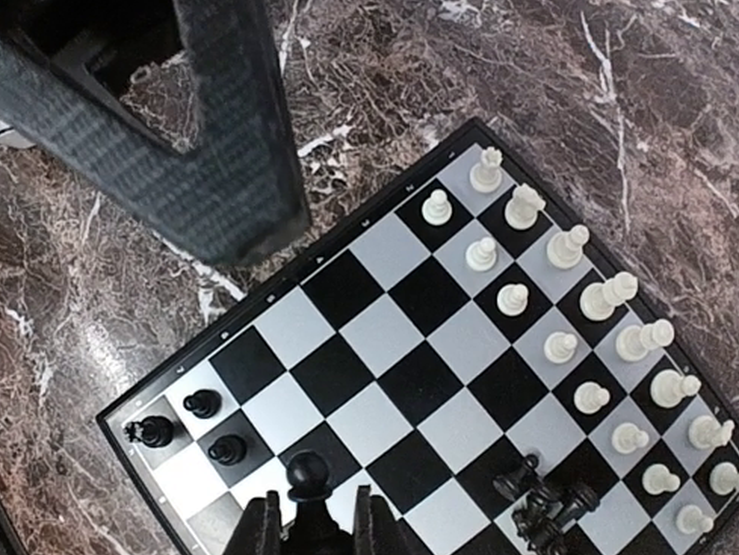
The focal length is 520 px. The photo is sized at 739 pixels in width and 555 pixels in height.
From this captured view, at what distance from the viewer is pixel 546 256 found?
268 millimetres

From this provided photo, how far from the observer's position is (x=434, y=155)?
0.287 m

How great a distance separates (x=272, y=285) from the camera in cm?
27.4

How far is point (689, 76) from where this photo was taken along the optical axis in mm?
311

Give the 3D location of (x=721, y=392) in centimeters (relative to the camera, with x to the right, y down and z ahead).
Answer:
(19.9, 6.5, 24.3)

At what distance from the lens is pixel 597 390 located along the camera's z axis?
236mm

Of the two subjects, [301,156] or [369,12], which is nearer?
[301,156]

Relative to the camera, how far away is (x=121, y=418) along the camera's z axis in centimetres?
25.9

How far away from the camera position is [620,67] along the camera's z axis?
315mm

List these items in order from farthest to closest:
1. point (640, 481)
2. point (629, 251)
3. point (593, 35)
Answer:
1. point (593, 35)
2. point (629, 251)
3. point (640, 481)

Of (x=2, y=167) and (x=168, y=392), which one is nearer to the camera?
(x=168, y=392)

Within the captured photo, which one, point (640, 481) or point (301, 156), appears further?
point (301, 156)

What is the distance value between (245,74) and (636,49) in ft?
1.175

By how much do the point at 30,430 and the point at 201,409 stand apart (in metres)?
0.138

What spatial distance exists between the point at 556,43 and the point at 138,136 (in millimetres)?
338

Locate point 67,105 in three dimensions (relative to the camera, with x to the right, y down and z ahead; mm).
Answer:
(-42, -24, 60)

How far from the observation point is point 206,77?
6.3 cm

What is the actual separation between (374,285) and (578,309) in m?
0.109

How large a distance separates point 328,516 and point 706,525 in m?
0.234

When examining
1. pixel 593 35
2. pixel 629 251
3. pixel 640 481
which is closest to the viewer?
pixel 640 481

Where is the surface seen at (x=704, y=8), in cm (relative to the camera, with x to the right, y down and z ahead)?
(28.3, -21.3, 32.7)

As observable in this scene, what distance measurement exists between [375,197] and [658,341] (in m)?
0.165

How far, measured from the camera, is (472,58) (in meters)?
0.321
